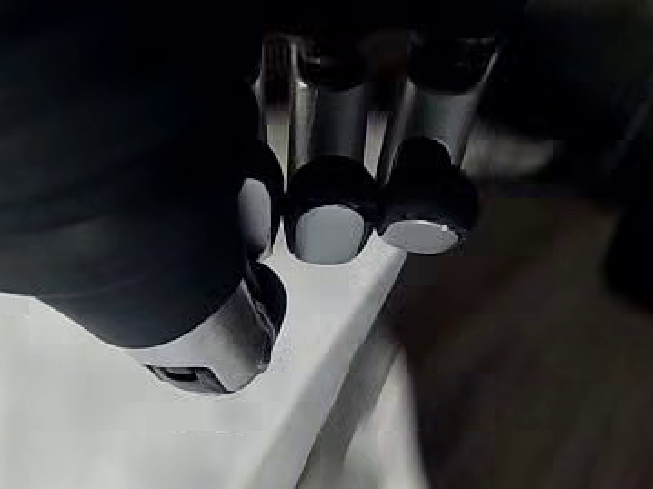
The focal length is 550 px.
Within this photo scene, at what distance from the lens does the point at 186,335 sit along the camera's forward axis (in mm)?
67

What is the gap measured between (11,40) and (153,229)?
2.1 centimetres

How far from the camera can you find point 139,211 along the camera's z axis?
54mm

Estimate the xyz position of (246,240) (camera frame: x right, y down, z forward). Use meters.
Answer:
(-0.010, 0.000, 0.069)

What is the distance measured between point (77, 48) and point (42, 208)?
0.015 meters

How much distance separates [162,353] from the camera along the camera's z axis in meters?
0.069

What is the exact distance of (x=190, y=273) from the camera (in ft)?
0.200

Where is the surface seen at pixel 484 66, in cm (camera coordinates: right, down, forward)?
(2.6, -3.0, 10.3)

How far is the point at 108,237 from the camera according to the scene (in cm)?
5.4

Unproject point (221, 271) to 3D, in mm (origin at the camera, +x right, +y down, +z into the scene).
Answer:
(-13, 3, 65)

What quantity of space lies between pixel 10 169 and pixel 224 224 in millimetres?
23

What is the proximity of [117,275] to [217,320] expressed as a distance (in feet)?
0.052

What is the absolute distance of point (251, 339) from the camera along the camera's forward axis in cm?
7.8

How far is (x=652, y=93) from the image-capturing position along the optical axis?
19.7cm

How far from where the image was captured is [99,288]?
0.057 metres

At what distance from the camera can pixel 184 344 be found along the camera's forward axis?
0.069 meters
